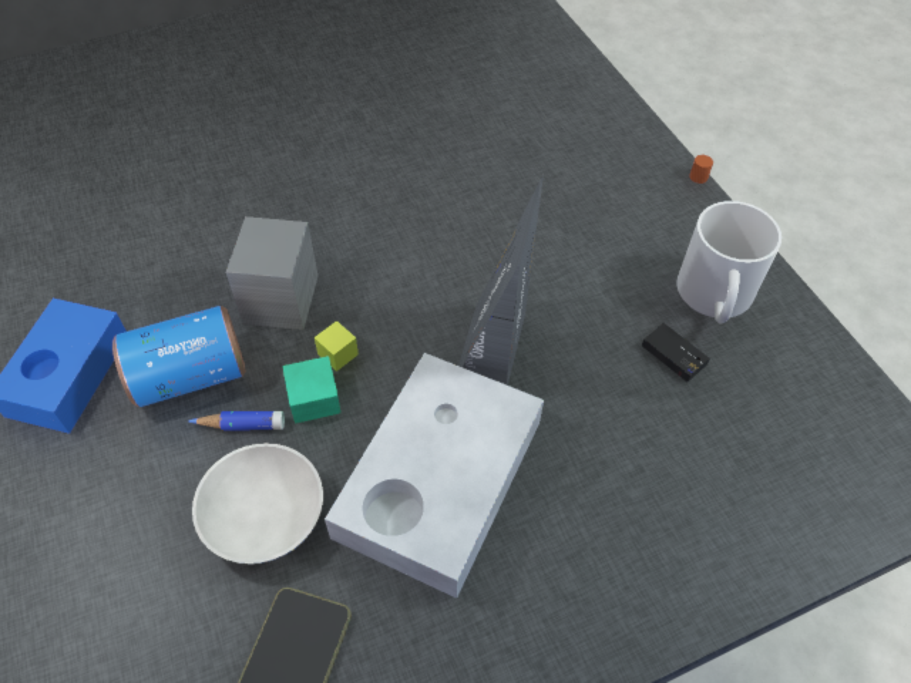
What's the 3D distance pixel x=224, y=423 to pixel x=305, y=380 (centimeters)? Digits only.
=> 8.7
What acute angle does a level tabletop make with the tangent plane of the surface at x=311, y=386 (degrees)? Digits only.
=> 0
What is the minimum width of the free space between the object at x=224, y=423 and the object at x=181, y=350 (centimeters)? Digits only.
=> 2.7
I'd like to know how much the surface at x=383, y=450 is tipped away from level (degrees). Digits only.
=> 0
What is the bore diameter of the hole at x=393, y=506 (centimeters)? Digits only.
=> 5.3
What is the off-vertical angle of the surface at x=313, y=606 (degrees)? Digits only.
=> 90
